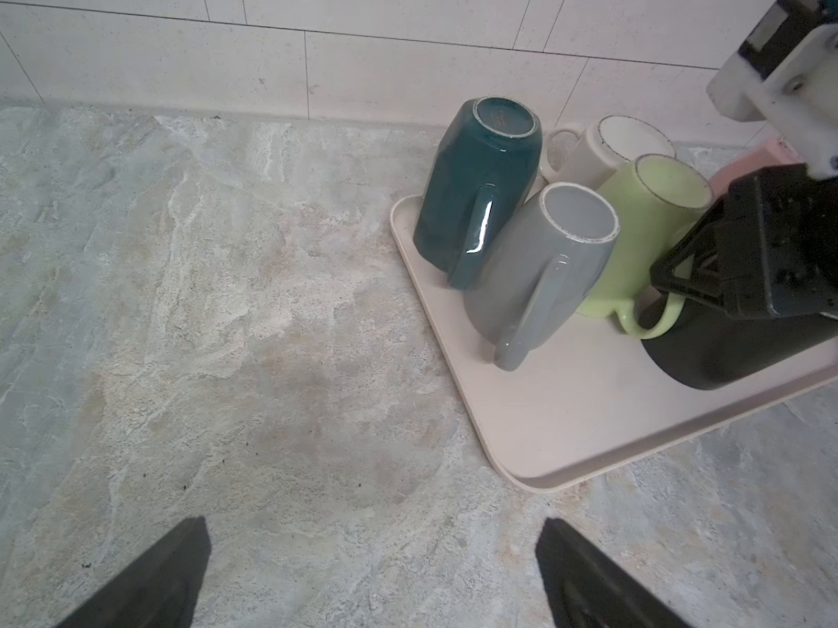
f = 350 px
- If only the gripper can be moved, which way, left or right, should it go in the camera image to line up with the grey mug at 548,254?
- right
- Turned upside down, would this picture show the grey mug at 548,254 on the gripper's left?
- yes
